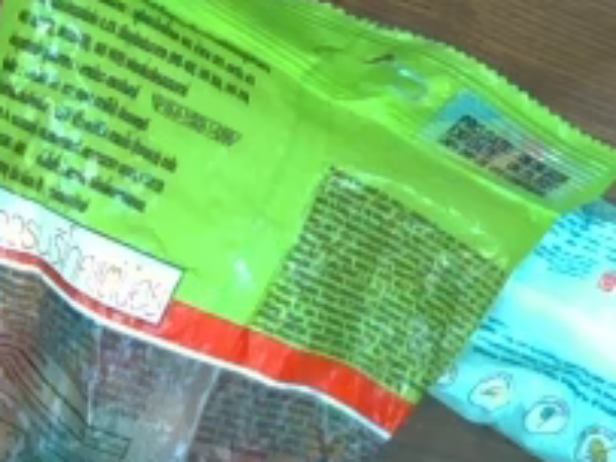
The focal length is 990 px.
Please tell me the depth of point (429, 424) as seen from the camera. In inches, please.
Approximately 11.3 inches.

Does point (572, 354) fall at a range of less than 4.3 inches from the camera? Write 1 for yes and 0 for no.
0

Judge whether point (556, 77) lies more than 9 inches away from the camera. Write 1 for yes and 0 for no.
1

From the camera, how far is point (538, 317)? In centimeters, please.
I'd estimate 26.7 centimeters.

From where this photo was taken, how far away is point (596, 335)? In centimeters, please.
Maybe 26.9 centimeters.

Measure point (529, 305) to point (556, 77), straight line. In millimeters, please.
My estimate is 68 millimeters.

